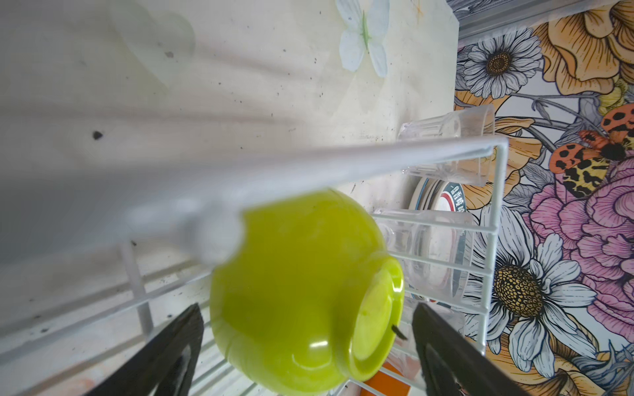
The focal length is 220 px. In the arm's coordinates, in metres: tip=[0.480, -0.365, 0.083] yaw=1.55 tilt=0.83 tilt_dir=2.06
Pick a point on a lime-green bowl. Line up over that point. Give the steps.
Lime-green bowl: pixel (307, 303)
Going straight down, the gripper lands at: (307, 319)
Error right in the image ≈ -0.003 m
Error up in the image ≈ 0.010 m
Image right, in the arm's axes = (cos(yaw), sin(yaw)) = (cos(1.55), sin(1.55)) = (0.021, 1.000)
Image up, in the arm's axes = (-sin(yaw), cos(yaw)) = (-1.000, 0.021)
Move = error right × image right + error up × image up = -0.003 × (0.021, 1.000) + 0.010 × (-1.000, 0.021) = (-0.010, -0.003) m
New position = tip + move = (0.480, -0.365) + (-0.010, -0.003) = (0.470, -0.368) m
Distance to move = √((-0.010)² + (-0.003)²) = 0.010 m
Lined up before moving (within 0.02 m)? 0.010 < 0.02, so yes
